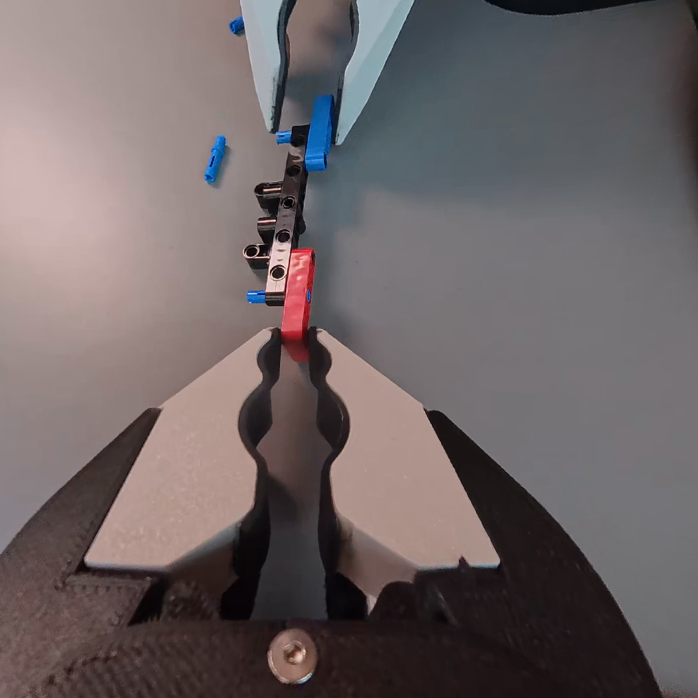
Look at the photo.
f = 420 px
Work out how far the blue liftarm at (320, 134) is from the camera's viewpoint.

About 18.0 cm.

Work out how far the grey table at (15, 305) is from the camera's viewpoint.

About 15.3 cm.

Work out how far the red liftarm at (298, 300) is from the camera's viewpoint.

About 14.8 cm.

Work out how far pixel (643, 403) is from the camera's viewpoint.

About 18.4 cm.

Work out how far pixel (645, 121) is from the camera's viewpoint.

About 24.8 cm.

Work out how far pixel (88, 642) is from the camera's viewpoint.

About 4.8 cm.

